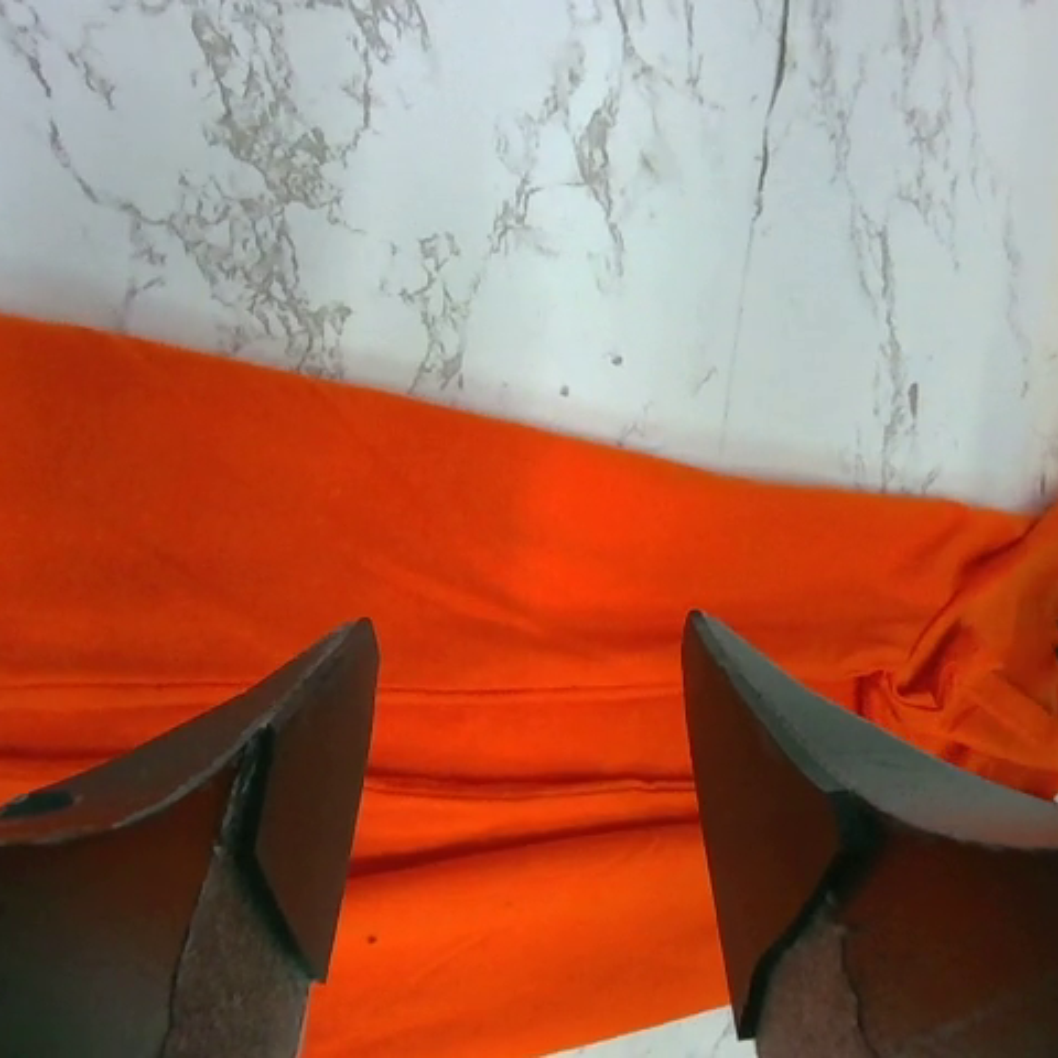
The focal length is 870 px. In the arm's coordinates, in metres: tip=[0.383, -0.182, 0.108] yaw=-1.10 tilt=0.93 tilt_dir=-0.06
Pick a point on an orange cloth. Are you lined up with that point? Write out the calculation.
Orange cloth: at (84, 530)
Going straight down, the gripper lands at: (327, 570)
Offset right in the picture ~ -0.057 m
Offset up in the picture ~ 0.016 m
Picture right, in the arm's axes = (cos(yaw), sin(yaw)) = (cos(-1.10), sin(-1.10)) = (0.454, -0.891)
Picture up, in the arm's axes = (-sin(yaw), cos(yaw)) = (0.891, 0.454)
Move = offset right * picture right + offset up * picture up = -0.057 * (0.454, -0.891) + 0.016 * (0.891, 0.454) = (-0.012, 0.058) m
Target = tip + move = (0.383, -0.182) + (-0.012, 0.058) = (0.371, -0.124) m
Length of the move = sqrt((-0.012)**2 + 0.058**2) = 0.059 m
Lined up (within 0.02 m)? 0.059 >= 0.02, so no
